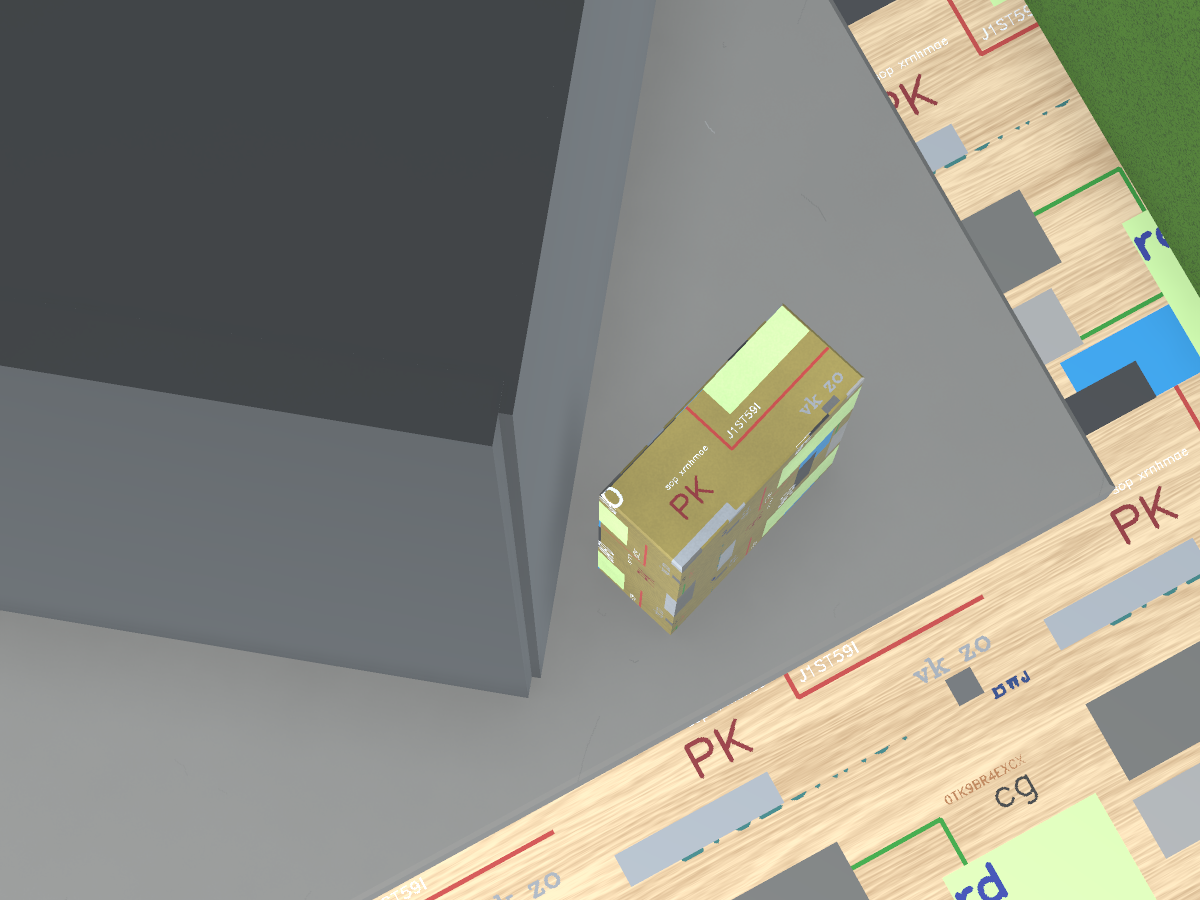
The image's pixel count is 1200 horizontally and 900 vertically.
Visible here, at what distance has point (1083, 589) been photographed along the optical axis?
6.741 ft

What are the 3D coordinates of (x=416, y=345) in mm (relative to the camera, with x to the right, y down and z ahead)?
(-44, -25, 874)

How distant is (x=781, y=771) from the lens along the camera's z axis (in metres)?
2.036

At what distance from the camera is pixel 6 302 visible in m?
0.875

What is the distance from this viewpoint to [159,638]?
4.627 feet

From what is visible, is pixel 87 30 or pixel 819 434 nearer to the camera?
pixel 87 30

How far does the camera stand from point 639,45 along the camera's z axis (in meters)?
1.347

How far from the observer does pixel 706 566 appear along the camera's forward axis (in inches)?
51.45

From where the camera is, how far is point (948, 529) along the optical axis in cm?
141.9

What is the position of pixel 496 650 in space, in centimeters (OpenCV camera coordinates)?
(-3.6, 7.1, 127.2)

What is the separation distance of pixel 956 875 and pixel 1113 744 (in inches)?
4.57

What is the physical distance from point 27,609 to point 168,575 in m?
0.192

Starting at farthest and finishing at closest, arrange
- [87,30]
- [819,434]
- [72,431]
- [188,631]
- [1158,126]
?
[1158,126]
[188,631]
[819,434]
[72,431]
[87,30]

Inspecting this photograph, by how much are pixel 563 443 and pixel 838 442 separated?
16.6 cm

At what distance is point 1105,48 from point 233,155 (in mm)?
1195

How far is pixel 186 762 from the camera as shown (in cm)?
140.2

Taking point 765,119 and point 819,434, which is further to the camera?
point 765,119
